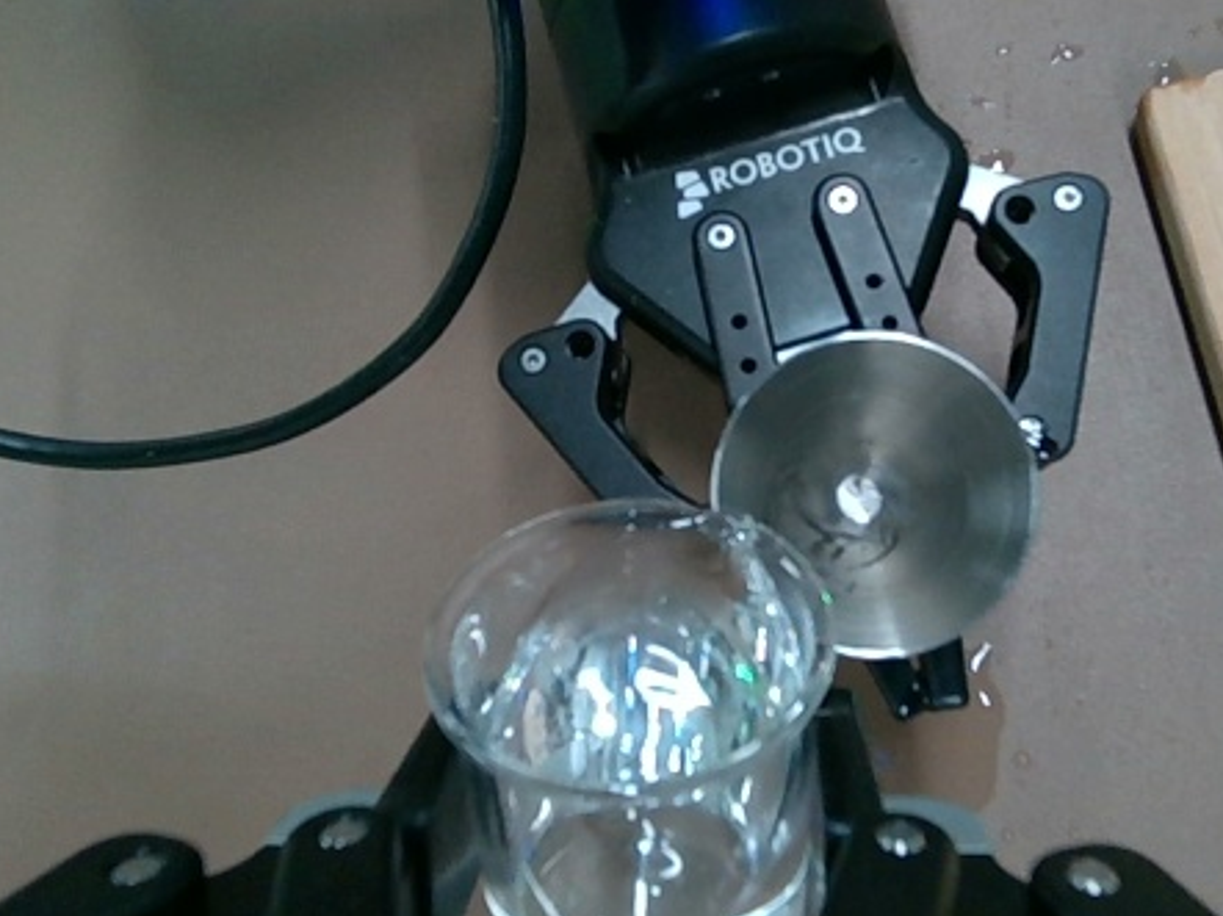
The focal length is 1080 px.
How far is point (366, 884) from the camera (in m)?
0.108
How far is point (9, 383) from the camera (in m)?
0.368
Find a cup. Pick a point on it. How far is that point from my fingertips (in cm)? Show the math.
Where the fingertips would meet: pixel (656, 746), depth ≈ 16.4 cm
Cup: pixel (629, 657), depth ≈ 14.5 cm
Ahead = object depth - fingertip depth = 14.5 - 16.4 = -1.9 cm
Right of the fingertips ≈ -0.2 cm
Down from the fingertips ≈ -1.9 cm
Distance = √(ahead² + right² + down²) = √((-1.9)² + (-0.2)² + (-1.9)²) = 2.7 cm
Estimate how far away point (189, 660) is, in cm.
32.7
